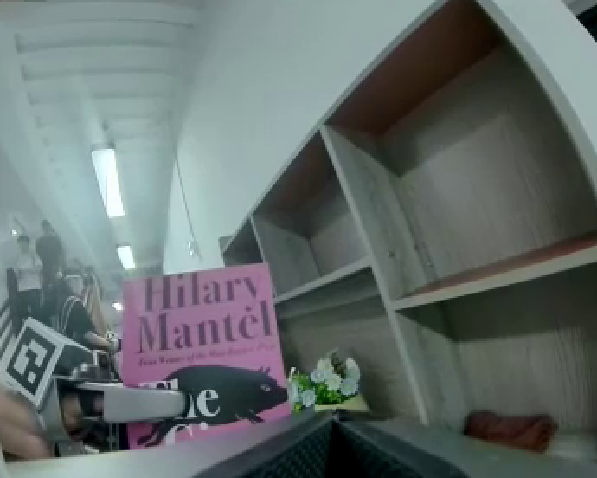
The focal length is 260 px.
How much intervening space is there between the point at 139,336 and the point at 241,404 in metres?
0.122

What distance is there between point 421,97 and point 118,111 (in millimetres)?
2418

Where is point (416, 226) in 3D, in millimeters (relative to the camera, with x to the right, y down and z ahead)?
(190, -25, 400)

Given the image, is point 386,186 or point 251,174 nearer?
point 386,186

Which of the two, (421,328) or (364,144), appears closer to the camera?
(421,328)

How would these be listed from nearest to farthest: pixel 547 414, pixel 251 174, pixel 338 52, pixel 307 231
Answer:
1. pixel 547 414
2. pixel 338 52
3. pixel 307 231
4. pixel 251 174

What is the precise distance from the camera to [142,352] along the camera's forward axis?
0.226 metres

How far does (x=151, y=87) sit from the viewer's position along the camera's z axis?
6.030 ft

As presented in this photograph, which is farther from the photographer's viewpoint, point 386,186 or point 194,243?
point 194,243

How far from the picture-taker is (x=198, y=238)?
179.3 cm

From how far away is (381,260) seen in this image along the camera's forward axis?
33.2 cm

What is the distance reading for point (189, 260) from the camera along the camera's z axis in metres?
2.197

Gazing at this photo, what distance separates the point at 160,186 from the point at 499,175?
124.56 inches

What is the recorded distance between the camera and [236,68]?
0.947 m

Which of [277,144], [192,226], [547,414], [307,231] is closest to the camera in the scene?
[547,414]

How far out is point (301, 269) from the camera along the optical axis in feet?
2.085

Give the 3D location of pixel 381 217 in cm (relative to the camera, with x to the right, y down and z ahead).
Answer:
(11.8, -3.3, 36.3)

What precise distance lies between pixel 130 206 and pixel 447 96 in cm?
348.7

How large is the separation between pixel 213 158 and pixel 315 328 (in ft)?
3.233

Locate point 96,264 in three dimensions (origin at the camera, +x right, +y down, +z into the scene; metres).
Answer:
(-3.303, 0.307, 3.775)

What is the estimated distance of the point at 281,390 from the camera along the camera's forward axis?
220 mm

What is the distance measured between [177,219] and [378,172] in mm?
2353

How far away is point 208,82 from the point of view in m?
1.233
